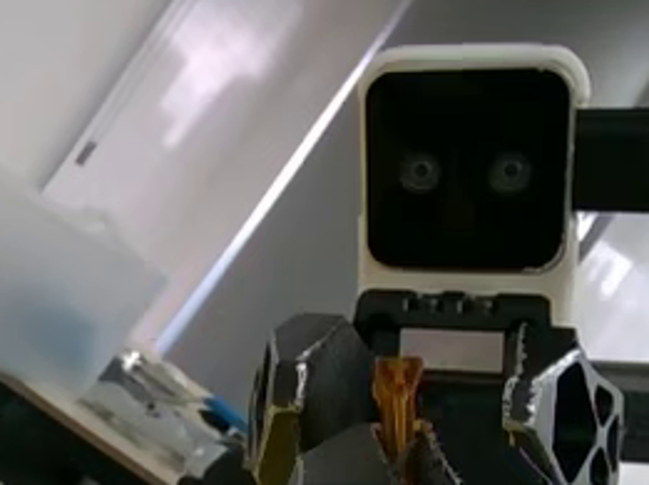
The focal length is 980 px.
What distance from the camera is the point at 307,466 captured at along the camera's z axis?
0.254 feet

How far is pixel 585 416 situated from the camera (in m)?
0.19

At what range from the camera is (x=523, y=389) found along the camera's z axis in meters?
0.17

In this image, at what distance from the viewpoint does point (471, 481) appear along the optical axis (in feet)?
0.24

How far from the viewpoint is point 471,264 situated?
0.21 metres

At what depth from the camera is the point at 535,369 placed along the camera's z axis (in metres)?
0.18

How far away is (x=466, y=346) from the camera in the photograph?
19.8cm

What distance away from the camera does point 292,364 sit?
0.14 m
